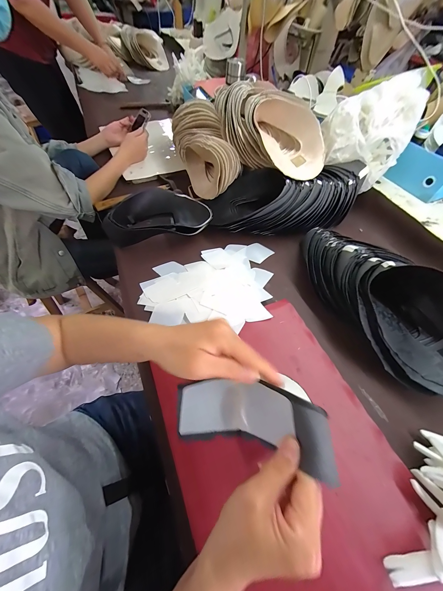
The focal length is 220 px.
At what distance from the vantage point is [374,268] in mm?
416

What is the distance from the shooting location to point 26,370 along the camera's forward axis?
262 mm

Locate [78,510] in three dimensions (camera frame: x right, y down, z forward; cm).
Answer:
(-17.7, 26.5, 26.9)

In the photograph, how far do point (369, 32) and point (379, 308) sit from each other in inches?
36.65

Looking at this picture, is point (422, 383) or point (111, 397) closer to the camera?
point (422, 383)

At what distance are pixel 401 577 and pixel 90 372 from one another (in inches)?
45.85

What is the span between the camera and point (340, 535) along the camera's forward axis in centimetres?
27.6

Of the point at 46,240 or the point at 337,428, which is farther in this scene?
the point at 46,240

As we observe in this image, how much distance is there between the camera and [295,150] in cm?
56.5

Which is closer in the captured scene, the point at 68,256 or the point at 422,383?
the point at 422,383

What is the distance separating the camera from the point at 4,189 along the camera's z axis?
50.3cm

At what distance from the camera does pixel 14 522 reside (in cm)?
17.7

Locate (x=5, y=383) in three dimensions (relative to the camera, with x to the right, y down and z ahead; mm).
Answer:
(-238, 97, 240)

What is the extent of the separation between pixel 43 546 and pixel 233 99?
0.853 metres

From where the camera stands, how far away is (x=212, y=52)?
1.060 metres

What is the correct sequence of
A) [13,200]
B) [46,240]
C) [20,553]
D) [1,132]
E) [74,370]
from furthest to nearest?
1. [74,370]
2. [46,240]
3. [13,200]
4. [1,132]
5. [20,553]

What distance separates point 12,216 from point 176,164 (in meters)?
0.506

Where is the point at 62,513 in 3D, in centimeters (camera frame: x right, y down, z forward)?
(-16.8, 23.0, 23.0)

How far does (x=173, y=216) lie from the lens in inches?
22.64

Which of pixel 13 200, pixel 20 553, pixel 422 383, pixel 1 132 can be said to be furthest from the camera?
pixel 13 200

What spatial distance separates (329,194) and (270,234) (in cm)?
18.2

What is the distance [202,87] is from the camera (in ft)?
3.268

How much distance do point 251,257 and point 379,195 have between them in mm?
407
